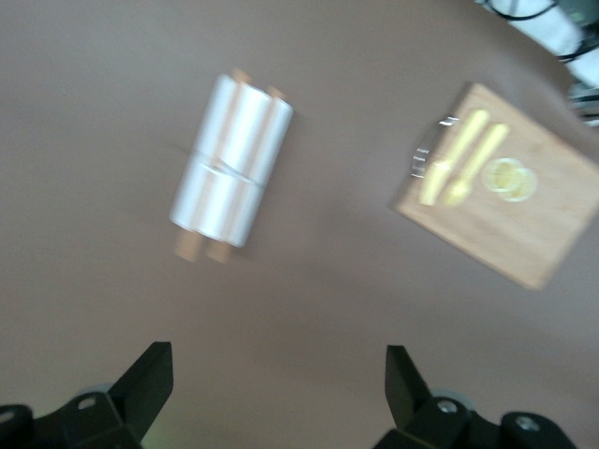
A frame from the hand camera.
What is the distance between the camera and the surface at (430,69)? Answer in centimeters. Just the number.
56.7

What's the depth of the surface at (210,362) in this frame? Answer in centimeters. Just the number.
64.3

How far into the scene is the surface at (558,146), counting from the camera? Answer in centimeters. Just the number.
62.2

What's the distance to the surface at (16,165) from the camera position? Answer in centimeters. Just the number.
52.5

